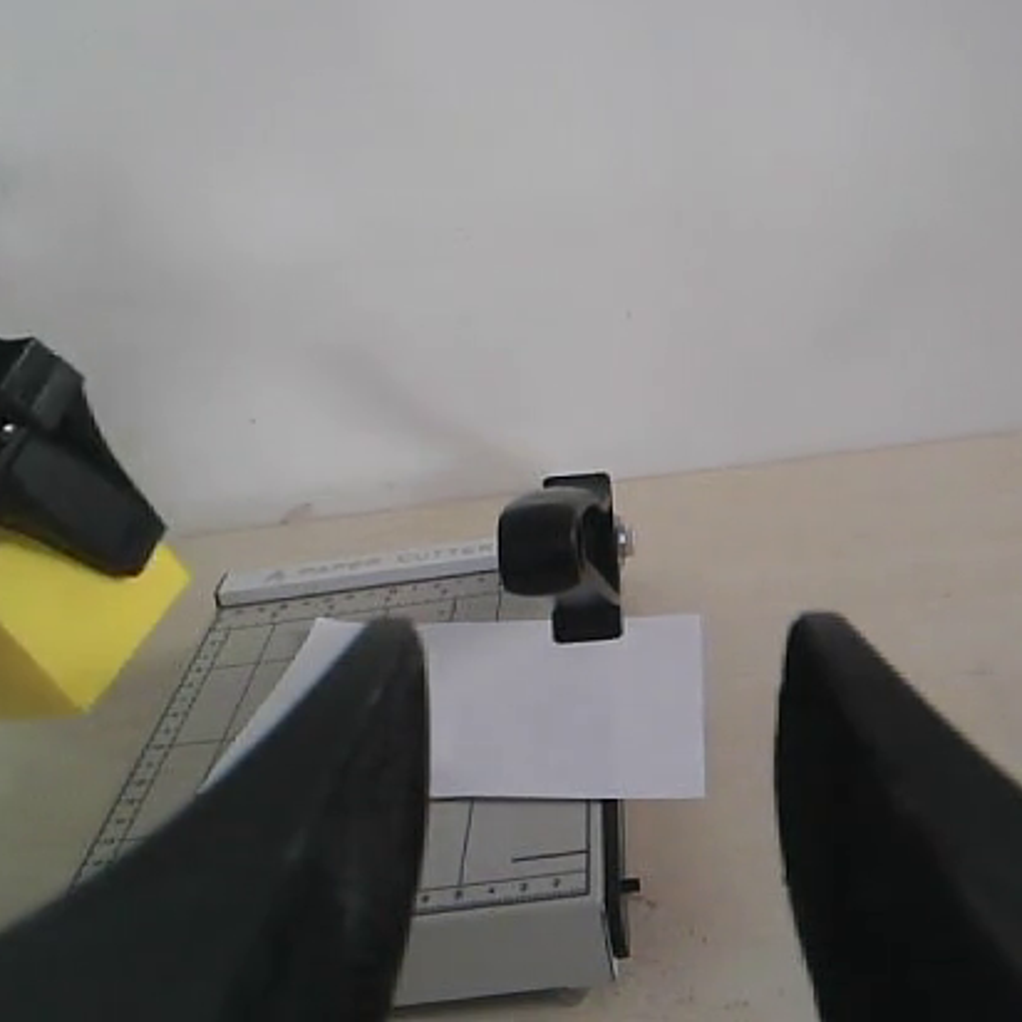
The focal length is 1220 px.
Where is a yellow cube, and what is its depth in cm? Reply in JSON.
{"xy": [21, 631], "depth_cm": 31.6}
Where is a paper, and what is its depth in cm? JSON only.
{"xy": [539, 718], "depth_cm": 45.5}
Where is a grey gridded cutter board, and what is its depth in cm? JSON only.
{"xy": [509, 909], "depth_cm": 36.9}
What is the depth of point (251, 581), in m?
0.574
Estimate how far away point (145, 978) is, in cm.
6.2
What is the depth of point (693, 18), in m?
0.604
